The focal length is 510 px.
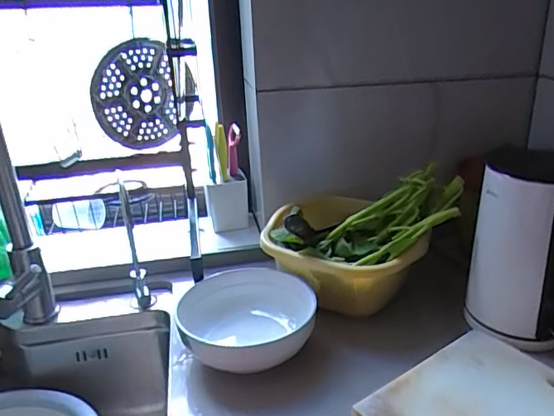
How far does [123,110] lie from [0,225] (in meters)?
0.28

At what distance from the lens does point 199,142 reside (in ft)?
3.19

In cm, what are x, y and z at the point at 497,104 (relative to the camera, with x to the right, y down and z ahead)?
(42.5, -19.9, 96.3)

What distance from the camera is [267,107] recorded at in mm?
917

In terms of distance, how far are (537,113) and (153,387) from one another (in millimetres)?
862

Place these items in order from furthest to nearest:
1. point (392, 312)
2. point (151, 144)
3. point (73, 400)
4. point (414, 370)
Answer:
point (151, 144) → point (392, 312) → point (73, 400) → point (414, 370)

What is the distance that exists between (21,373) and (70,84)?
480mm

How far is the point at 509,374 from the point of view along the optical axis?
1.969ft

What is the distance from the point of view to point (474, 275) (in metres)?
0.71

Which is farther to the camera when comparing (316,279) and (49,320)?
(49,320)

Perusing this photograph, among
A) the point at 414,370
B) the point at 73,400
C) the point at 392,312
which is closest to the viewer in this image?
the point at 414,370

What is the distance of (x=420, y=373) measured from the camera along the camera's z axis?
0.61m

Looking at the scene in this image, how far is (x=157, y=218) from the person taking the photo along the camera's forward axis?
982 mm

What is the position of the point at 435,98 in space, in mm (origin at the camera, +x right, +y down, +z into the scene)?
(293, -203, 931)

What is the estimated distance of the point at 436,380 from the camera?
59.7 cm

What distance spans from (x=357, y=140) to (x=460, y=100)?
8.32 inches

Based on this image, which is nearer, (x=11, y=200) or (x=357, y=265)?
(x=357, y=265)

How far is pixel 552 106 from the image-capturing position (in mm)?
944

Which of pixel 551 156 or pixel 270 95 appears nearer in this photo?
pixel 551 156

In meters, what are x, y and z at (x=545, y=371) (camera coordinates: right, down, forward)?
(0.325, 0.198, 0.600)

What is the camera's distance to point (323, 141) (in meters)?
1.03

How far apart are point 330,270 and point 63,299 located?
1.555 ft

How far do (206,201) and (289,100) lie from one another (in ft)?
1.18
